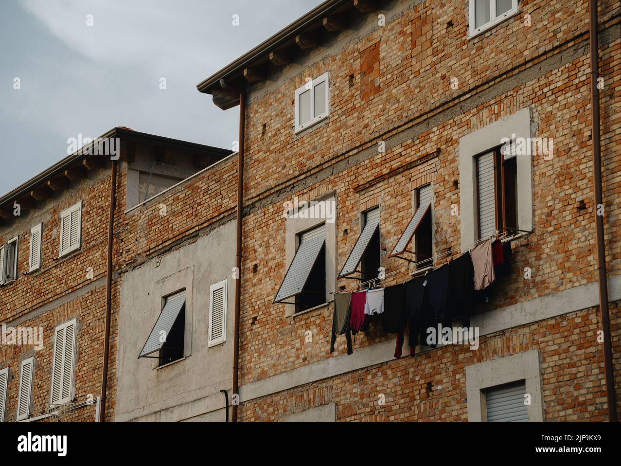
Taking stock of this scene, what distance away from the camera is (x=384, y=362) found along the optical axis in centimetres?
1869

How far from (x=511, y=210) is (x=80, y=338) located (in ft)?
46.0

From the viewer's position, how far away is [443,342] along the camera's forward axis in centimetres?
1760

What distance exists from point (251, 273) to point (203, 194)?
2902 mm

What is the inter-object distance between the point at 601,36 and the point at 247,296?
9.32 meters

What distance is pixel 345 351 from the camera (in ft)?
64.2

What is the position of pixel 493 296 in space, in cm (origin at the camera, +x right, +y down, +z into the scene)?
(276, 96, 1696)

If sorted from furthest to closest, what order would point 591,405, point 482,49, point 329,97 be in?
point 329,97, point 482,49, point 591,405

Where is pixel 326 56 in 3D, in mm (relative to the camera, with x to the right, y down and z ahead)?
(311, -3419, 21860)

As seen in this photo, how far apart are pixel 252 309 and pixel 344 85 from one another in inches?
187

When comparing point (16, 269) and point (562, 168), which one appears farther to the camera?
point (16, 269)

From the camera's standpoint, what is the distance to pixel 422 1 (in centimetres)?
1966

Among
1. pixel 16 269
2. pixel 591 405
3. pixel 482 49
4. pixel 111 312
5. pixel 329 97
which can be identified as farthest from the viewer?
pixel 16 269

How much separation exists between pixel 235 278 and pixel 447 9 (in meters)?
7.10

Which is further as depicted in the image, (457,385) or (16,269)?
(16,269)

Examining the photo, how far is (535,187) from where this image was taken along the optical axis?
16.7 meters

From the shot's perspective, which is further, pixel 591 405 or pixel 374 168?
pixel 374 168

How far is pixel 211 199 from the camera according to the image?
24326mm

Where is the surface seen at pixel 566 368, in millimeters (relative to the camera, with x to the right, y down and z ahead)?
(3536, 1872, 15582)

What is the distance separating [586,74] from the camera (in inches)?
637

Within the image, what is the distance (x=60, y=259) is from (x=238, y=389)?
963cm

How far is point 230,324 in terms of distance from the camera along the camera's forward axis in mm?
22701

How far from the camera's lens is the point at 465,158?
59.2ft
